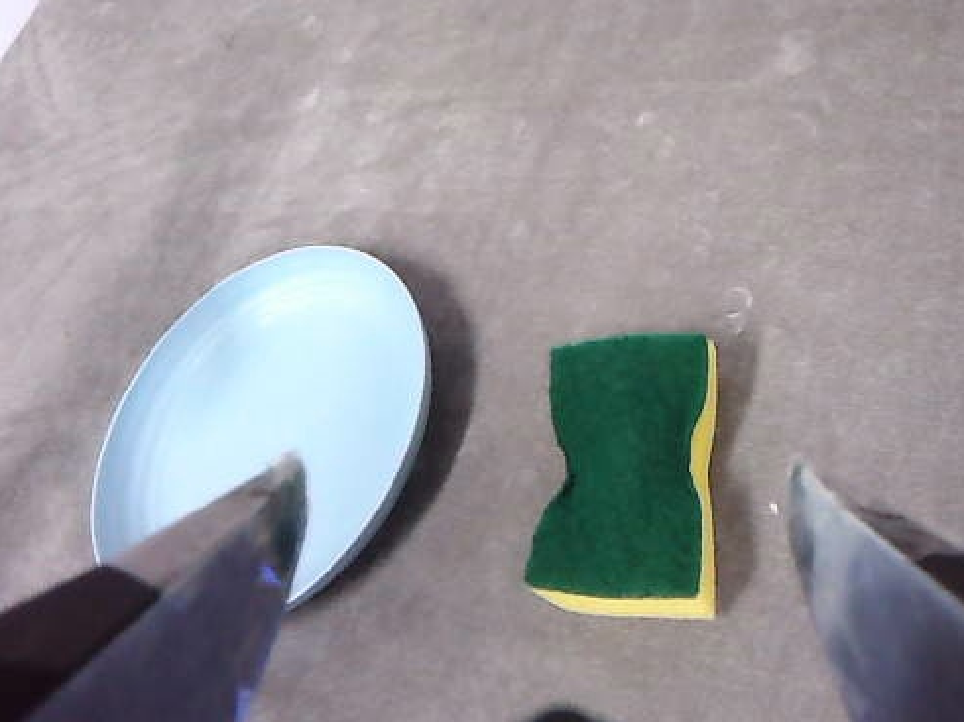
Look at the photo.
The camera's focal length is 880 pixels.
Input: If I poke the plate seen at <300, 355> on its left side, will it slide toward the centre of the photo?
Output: yes
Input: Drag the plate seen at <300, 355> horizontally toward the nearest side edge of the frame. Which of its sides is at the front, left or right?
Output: left
